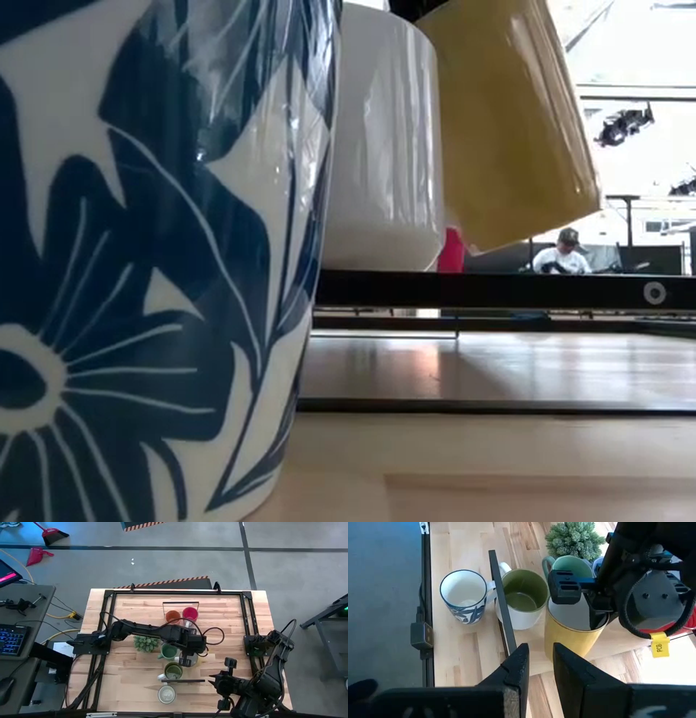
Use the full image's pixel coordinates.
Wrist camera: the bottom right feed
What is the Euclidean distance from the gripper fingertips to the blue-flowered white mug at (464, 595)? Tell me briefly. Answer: That's about 33.2 cm.
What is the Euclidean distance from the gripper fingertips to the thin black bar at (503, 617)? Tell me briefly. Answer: That's about 14.5 cm.
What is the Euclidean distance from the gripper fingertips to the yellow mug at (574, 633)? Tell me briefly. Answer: That's about 15.0 cm.
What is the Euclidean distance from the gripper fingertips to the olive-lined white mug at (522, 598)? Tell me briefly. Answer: That's about 30.9 cm.
